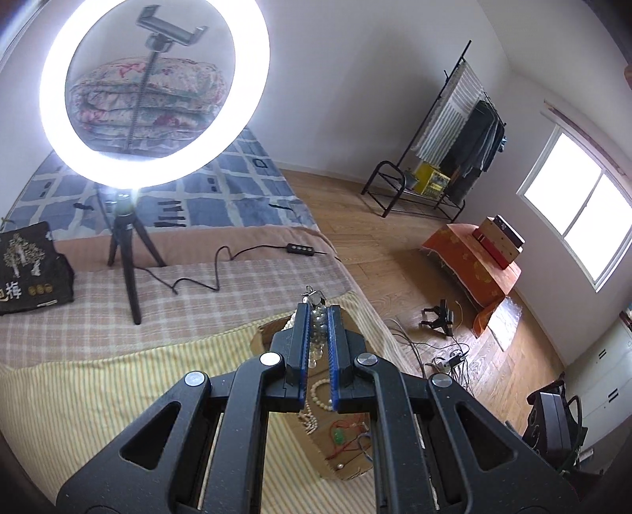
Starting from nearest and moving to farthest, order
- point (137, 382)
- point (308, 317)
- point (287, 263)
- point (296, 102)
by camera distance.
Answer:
point (308, 317), point (137, 382), point (287, 263), point (296, 102)

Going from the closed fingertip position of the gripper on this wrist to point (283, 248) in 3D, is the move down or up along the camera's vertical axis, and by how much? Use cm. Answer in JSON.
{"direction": "up", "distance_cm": 3.8}

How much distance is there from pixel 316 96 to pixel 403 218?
1245mm

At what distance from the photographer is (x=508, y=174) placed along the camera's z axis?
2215 mm

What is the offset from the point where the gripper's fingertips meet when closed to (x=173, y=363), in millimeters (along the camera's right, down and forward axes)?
(-206, 130, 148)

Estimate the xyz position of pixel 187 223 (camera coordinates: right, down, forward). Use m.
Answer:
(-0.310, -0.063, 0.521)

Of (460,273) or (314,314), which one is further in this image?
(460,273)

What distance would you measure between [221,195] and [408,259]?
1251mm

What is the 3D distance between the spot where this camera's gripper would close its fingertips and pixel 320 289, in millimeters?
399

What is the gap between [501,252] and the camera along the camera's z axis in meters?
1.458

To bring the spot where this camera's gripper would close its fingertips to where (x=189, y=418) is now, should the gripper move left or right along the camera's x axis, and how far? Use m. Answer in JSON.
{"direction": "left", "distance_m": 0.032}

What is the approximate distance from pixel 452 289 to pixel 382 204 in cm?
92.8

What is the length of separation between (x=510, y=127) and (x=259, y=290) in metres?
3.361

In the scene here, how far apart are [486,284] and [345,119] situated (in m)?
1.551

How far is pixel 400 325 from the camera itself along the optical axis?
102.8 cm

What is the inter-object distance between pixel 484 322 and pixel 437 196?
1333mm

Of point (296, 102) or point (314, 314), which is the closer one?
point (314, 314)

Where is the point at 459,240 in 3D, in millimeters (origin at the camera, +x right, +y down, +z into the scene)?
(957, -63, 1442)

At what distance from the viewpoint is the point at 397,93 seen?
5.345ft

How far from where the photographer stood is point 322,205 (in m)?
1.567

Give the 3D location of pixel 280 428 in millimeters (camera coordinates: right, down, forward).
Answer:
(-52, 255, 277)

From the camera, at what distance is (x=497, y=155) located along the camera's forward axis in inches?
89.33

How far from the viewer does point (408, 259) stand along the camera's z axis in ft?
4.992

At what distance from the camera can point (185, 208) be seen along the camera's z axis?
1.814 ft

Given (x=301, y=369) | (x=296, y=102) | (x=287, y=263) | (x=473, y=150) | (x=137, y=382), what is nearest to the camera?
(x=301, y=369)

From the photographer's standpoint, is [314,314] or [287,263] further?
[287,263]

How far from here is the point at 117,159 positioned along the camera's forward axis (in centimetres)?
18.8
